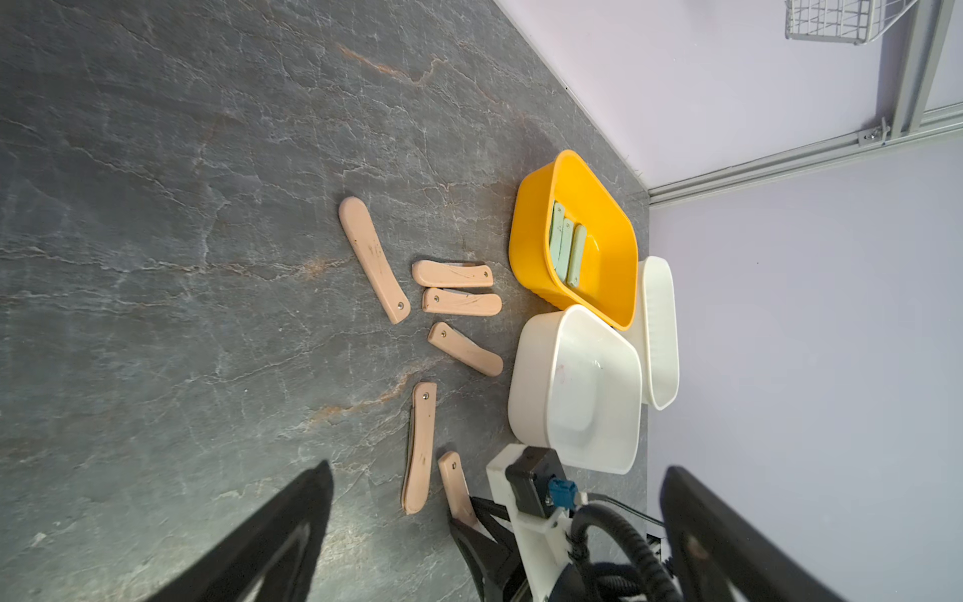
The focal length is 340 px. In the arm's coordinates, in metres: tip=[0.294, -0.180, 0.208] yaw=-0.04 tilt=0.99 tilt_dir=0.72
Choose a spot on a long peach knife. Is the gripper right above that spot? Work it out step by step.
Long peach knife: pixel (352, 211)
Going straight down, the gripper lands at: (271, 410)
Gap right in the image ≈ 0.040 m
Gap up in the image ≈ 0.135 m
Image right, in the arm's axes = (cos(yaw), sin(yaw)) = (cos(-0.04), sin(-0.04)) = (0.999, -0.040)
Image up, in the arm's axes = (-sin(yaw), cos(yaw)) = (0.040, 0.999)
Move = gap right · image right + gap up · image up = 0.040 · (0.999, -0.040) + 0.135 · (0.040, 0.999) = (0.045, 0.133) m
Goal = tip + move = (0.294, -0.180) + (0.045, 0.133) = (0.339, -0.047) m
Length of the move = √(0.045² + 0.133²) = 0.140 m
Lined up (within 0.02 m)? 0.140 ≥ 0.02, so no
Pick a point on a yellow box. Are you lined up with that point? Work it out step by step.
Yellow box: pixel (567, 182)
Going straight down, the gripper lands at: (271, 410)
Gap right in the image ≈ 0.306 m
Gap up in the image ≈ 0.237 m
Image right, in the arm's axes = (cos(yaw), sin(yaw)) = (cos(-0.04), sin(-0.04)) = (0.999, -0.040)
Image up, in the arm's axes = (-sin(yaw), cos(yaw)) = (0.040, 0.999)
Move = gap right · image right + gap up · image up = 0.306 · (0.999, -0.040) + 0.237 · (0.040, 0.999) = (0.315, 0.225) m
Goal = tip + move = (0.294, -0.180) + (0.315, 0.225) = (0.609, 0.045) m
Length of the move = √(0.315² + 0.225²) = 0.387 m
Lined up (within 0.02 m)? 0.387 ≥ 0.02, so no
